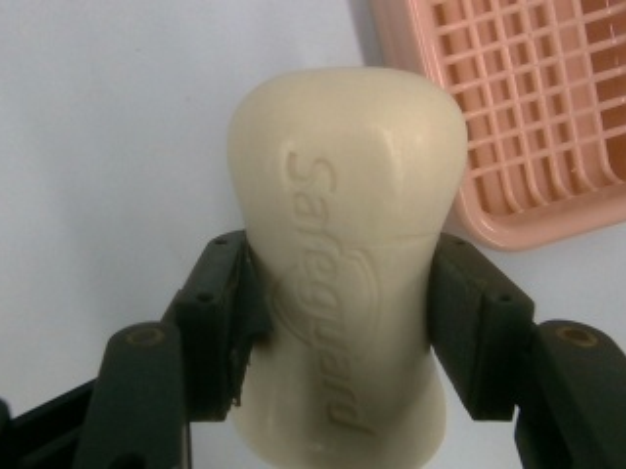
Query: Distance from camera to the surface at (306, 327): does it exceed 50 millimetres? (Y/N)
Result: Y
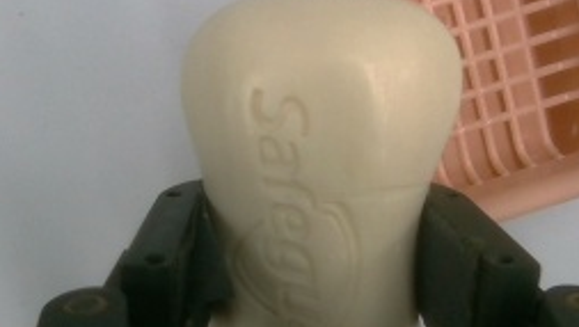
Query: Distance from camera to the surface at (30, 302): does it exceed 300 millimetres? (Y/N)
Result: N
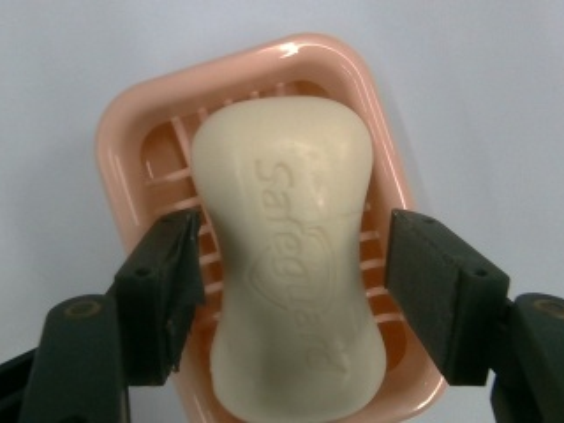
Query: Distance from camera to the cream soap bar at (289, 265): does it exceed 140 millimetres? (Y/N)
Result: N
